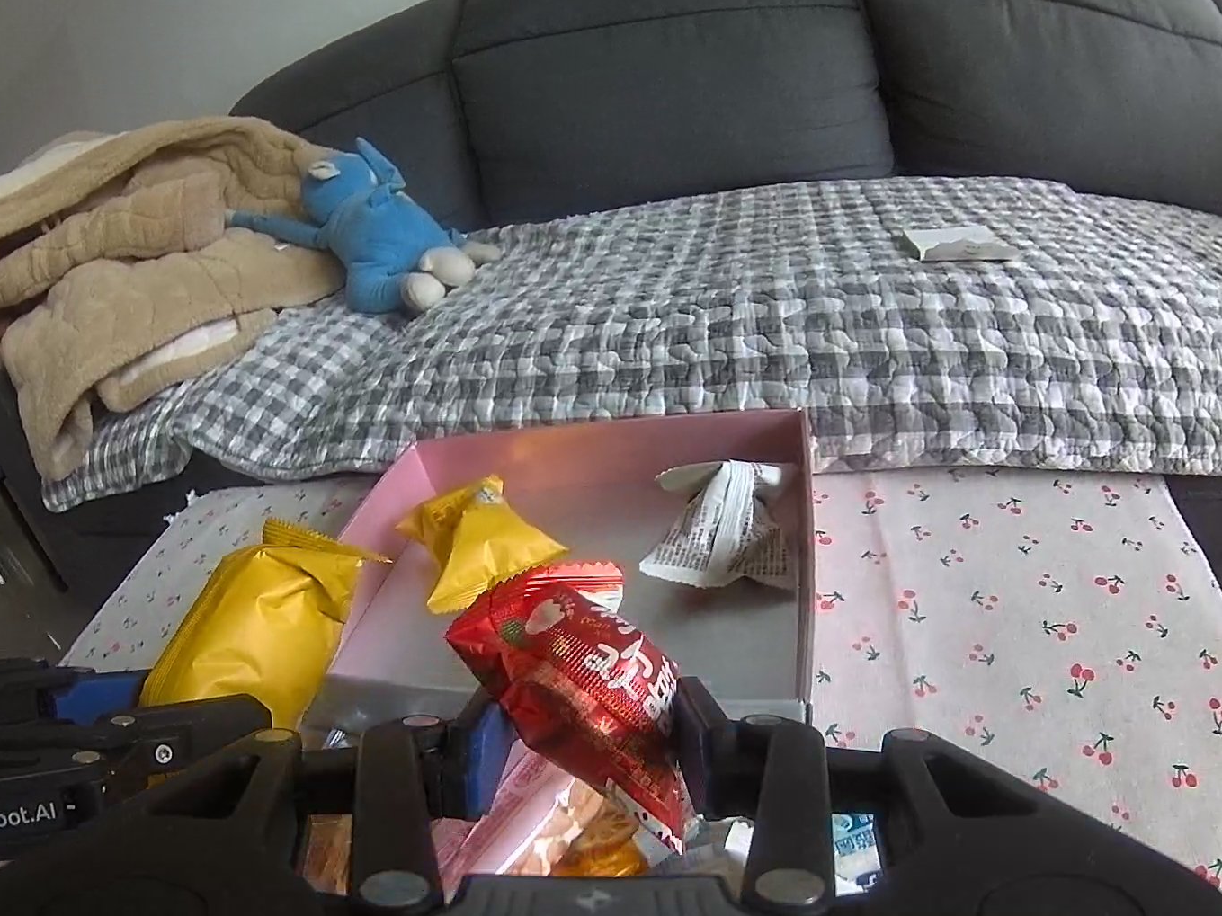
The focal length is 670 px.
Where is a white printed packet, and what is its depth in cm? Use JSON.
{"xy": [723, 533], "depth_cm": 29.9}
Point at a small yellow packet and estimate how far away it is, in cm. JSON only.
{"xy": [476, 542], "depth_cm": 31.9}
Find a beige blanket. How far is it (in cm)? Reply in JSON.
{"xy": [102, 250], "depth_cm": 67.2}
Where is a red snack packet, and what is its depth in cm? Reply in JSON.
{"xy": [588, 663], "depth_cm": 12.4}
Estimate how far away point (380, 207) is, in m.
0.699
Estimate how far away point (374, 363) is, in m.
0.551
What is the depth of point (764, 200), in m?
0.654
